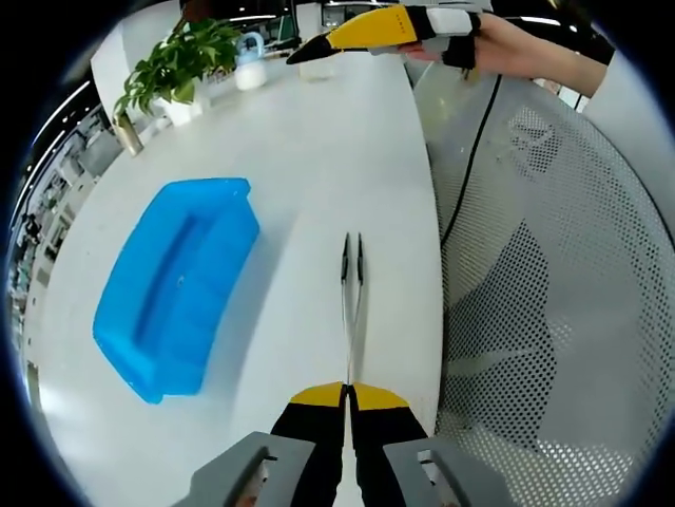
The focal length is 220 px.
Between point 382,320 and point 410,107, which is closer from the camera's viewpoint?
point 382,320

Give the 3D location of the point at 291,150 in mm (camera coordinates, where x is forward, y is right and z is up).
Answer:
(247, -77, 159)

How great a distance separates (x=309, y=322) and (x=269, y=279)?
0.158ft

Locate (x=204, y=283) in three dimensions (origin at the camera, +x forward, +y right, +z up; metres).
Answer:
(0.123, -0.096, -0.006)

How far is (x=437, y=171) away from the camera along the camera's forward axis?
0.804ft

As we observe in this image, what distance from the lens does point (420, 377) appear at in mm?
132

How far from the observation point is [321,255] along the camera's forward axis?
17.4 centimetres

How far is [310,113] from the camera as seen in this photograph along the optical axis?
12.01 inches

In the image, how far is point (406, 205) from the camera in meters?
0.20

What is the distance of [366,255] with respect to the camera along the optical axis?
0.17 m

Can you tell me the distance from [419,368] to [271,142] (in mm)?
324

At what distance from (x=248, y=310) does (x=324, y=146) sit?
216mm

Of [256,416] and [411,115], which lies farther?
[411,115]

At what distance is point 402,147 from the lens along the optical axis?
0.811ft

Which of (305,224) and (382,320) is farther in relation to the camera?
(305,224)

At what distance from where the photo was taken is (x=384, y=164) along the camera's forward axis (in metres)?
0.23

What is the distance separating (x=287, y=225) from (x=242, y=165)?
140mm

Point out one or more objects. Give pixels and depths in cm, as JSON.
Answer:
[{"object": "tweezers", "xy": [345, 273], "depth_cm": 16.3}, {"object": "container", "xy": [173, 286], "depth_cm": 16.0}, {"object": "white bench", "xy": [315, 148], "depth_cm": 24.7}]
